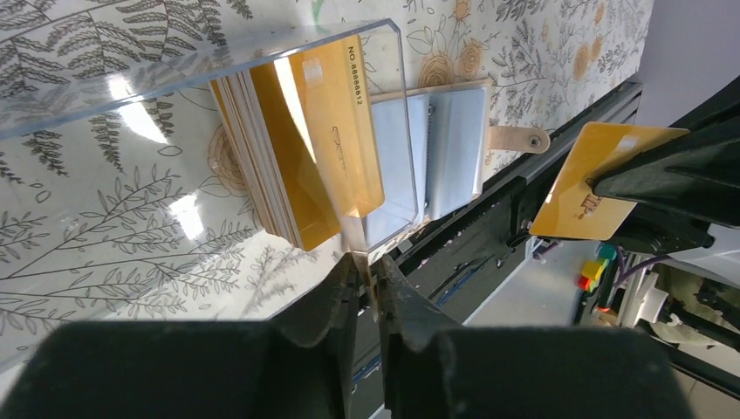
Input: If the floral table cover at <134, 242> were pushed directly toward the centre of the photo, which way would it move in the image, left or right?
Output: Right.
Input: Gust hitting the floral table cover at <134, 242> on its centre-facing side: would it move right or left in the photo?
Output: Left.
